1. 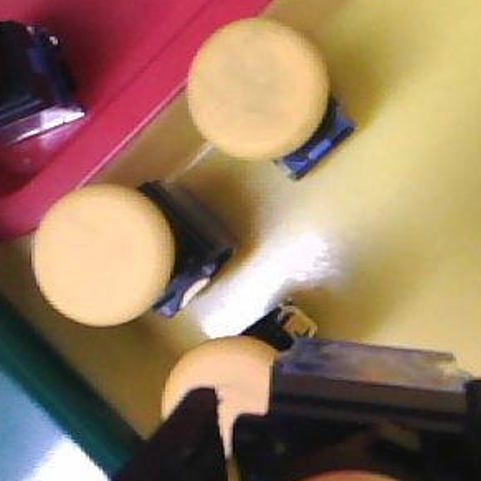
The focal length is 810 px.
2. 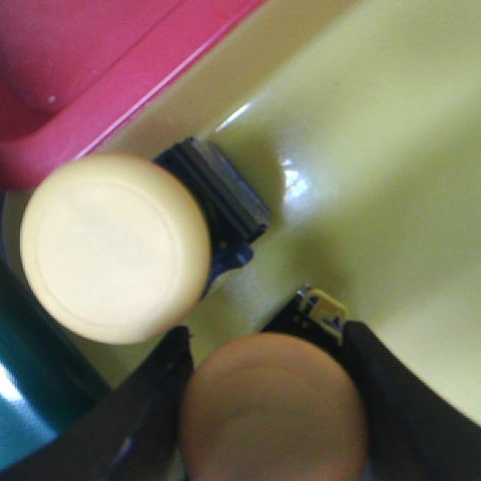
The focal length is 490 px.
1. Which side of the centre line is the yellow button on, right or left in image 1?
left
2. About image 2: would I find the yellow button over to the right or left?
left
